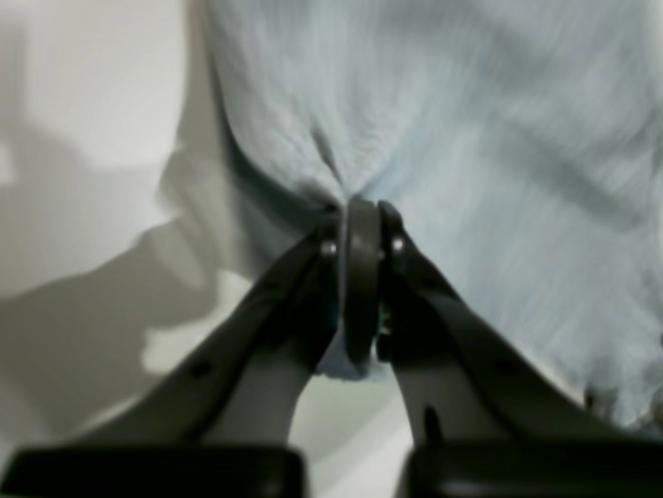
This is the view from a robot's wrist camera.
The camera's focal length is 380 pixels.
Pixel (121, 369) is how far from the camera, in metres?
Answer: 0.15 metres
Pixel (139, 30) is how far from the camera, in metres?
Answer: 0.14 metres
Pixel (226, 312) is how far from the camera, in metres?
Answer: 0.17 metres
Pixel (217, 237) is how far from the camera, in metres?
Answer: 0.16 metres
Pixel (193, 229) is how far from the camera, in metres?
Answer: 0.16 metres
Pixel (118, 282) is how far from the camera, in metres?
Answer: 0.15 metres
